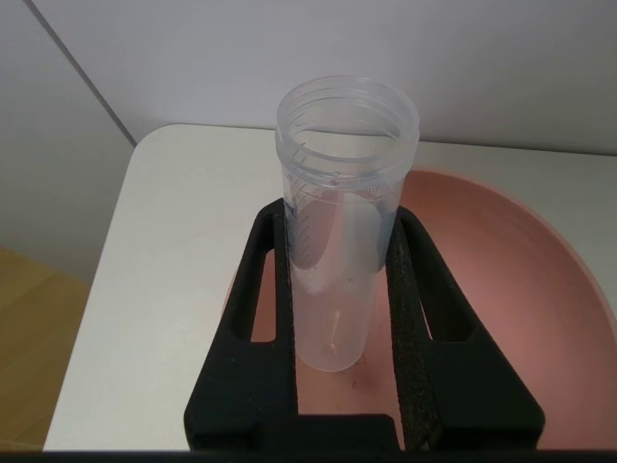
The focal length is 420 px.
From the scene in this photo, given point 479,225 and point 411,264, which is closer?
point 411,264

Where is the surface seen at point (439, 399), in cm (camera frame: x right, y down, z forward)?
(2.1, 2.7, 6.8)

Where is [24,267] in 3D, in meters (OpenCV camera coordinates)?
(-0.734, 0.092, 1.047)

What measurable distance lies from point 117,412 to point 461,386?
213 mm

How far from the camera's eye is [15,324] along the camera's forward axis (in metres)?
1.000

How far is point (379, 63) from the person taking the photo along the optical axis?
21.1 centimetres

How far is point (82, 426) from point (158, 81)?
0.644 ft

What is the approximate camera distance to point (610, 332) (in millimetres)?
156

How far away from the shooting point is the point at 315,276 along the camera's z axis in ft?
0.393

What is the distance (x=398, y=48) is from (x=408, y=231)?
12.5 cm

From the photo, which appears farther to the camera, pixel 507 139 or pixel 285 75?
pixel 507 139

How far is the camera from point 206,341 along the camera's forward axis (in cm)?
23.5

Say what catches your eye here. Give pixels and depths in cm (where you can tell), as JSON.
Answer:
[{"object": "bowl", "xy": [523, 308], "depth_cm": 19.1}, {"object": "tube", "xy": [343, 161]}]

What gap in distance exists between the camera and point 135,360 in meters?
0.232

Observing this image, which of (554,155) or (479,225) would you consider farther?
(554,155)

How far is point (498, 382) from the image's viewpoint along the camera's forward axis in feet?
0.232

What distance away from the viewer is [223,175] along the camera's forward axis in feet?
0.878

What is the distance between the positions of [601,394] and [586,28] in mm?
152
